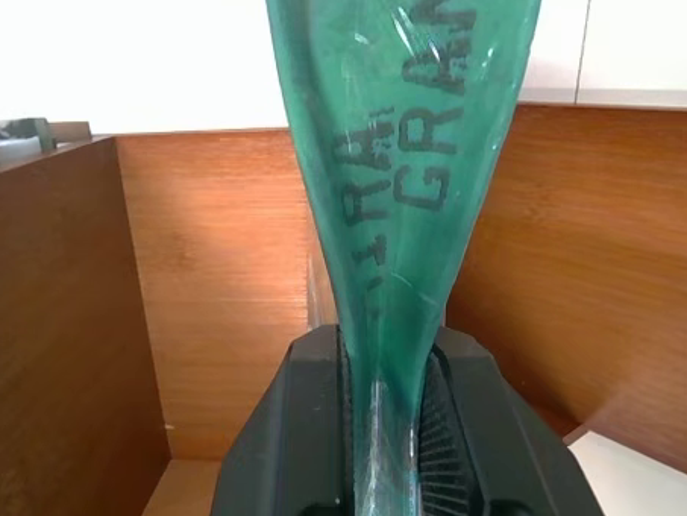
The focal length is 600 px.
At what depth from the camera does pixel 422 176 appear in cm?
8.2

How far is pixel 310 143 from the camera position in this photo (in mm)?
82

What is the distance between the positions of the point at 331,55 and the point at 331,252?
0.026 m

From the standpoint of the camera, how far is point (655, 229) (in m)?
0.230

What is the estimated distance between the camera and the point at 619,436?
274mm

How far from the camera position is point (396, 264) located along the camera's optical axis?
0.262 ft

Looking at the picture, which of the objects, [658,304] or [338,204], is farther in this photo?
[658,304]

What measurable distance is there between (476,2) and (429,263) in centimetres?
3.4

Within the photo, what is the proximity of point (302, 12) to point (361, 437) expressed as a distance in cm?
5.8

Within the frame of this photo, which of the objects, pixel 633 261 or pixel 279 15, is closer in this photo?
pixel 279 15

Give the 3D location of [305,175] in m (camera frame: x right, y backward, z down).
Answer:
(-0.005, -0.083, -0.011)

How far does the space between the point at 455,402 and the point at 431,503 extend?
1.4 cm

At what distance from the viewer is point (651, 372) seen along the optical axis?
250 mm

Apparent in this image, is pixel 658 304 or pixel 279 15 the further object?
pixel 658 304

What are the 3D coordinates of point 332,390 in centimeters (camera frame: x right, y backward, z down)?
(-0.1, -7.6, 1.7)

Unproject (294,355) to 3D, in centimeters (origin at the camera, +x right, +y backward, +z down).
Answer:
(-0.7, -8.4, 1.4)

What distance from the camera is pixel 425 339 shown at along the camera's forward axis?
8.0 cm

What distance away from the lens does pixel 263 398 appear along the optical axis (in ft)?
0.247

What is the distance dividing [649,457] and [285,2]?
0.268 metres

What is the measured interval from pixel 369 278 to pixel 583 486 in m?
0.035

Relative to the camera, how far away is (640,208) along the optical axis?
231 millimetres
